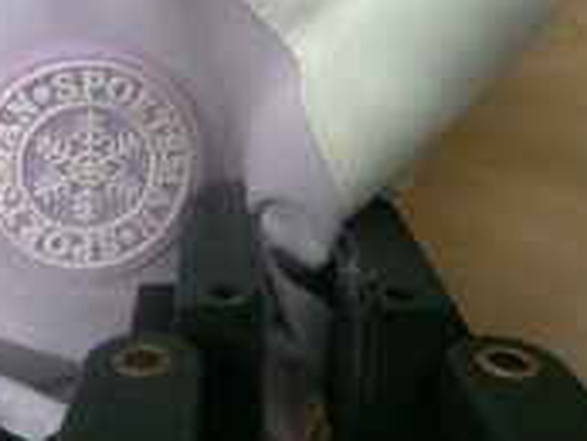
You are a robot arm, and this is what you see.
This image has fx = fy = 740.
(1) Please report the distance between the lens and the round snowflake badge near (79,167). No need to be exact.
Solution: It's about 90 mm away.
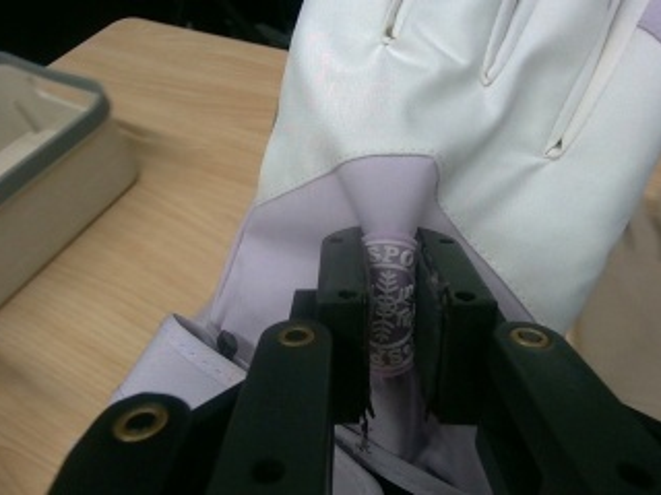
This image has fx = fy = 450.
(2) Please report the distance between the lens and the grey plastic bin near (7,133). No need to be exact.
Solution: It's about 486 mm away.
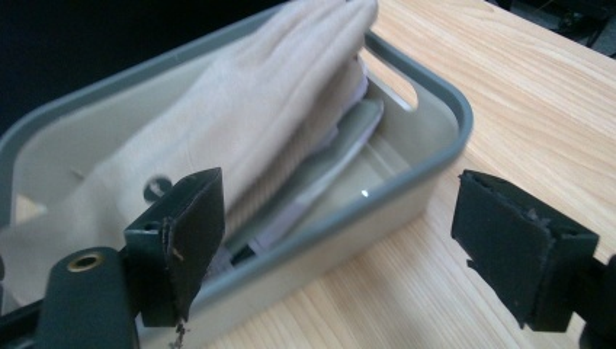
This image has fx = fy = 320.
(3) Please report the distance between the lens and the grey bin near (406,181). No need to be exact.
Solution: It's about 153 mm away.
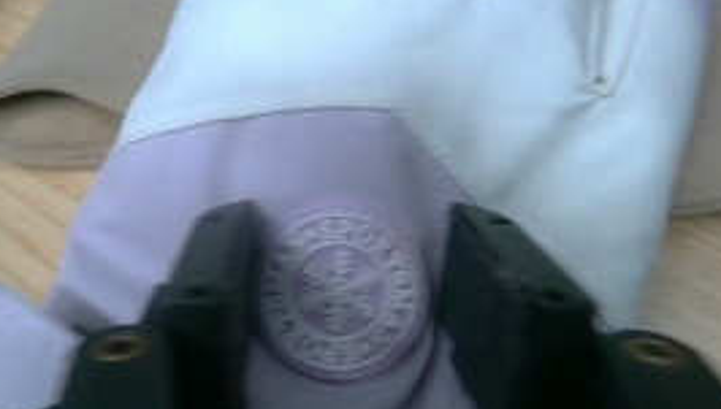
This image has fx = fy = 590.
(4) Please report the distance between the lens and pixel (337,345). No need to be exact.
Solution: It's about 88 mm away.
